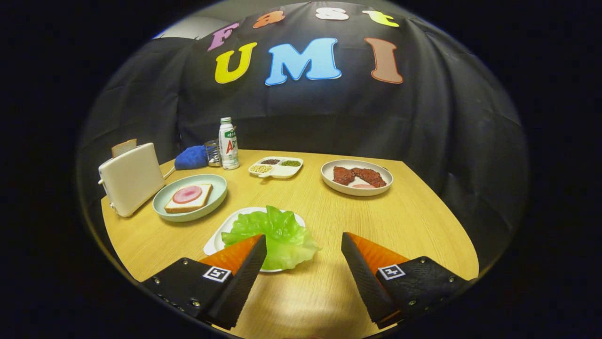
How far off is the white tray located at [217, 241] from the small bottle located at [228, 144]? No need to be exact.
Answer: Approximately 40 centimeters
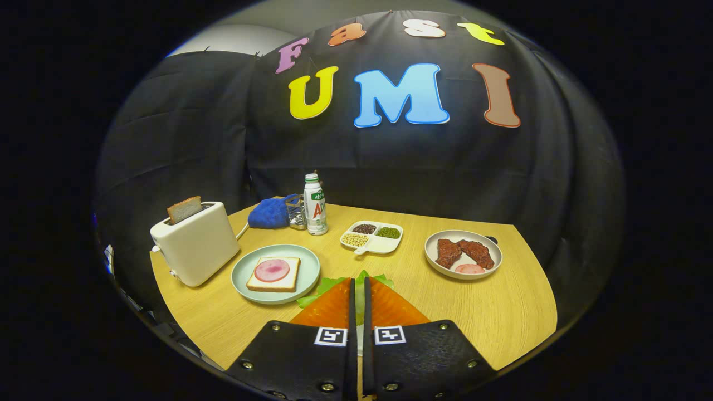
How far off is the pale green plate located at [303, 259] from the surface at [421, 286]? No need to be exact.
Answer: Approximately 28 centimeters
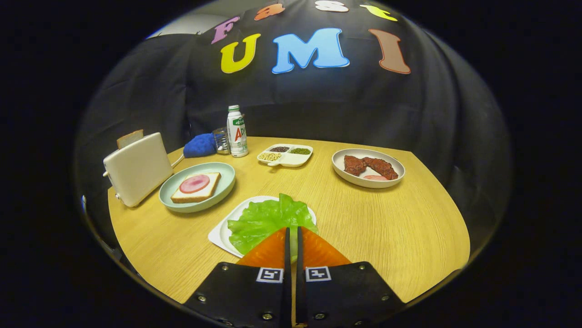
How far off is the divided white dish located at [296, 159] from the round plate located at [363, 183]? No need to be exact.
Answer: Approximately 22 centimeters
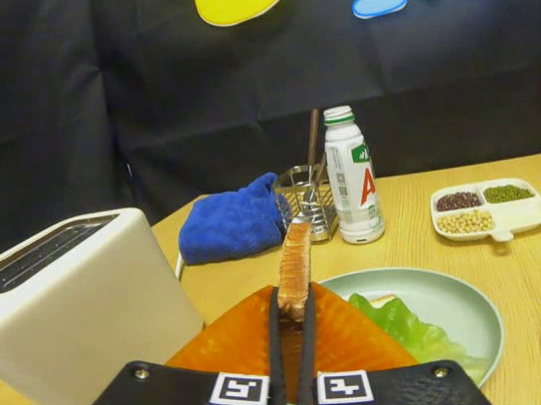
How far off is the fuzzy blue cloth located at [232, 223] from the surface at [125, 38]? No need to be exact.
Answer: Approximately 82 centimeters
